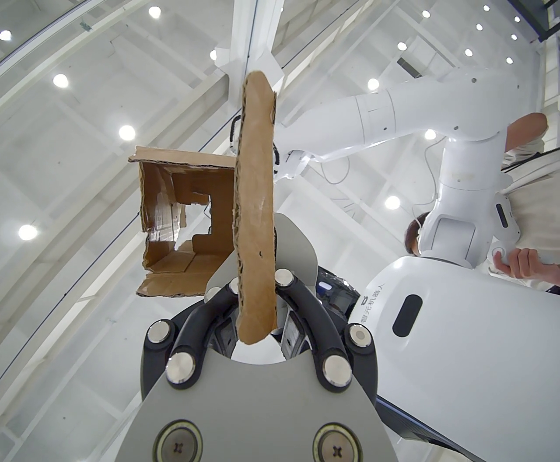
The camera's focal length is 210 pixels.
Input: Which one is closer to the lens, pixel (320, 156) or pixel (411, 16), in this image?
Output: pixel (320, 156)
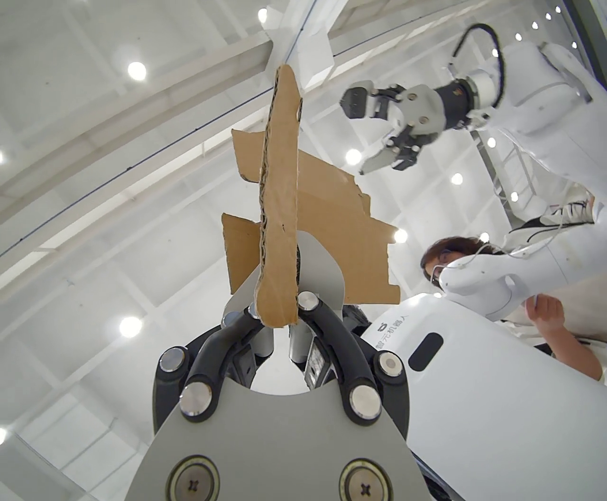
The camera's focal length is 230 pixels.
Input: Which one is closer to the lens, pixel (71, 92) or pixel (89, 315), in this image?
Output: pixel (71, 92)
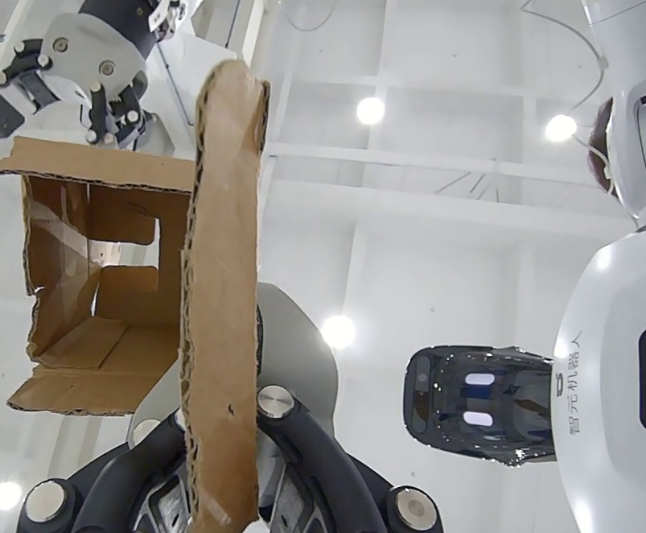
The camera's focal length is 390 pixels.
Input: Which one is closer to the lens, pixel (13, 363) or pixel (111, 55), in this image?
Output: pixel (111, 55)
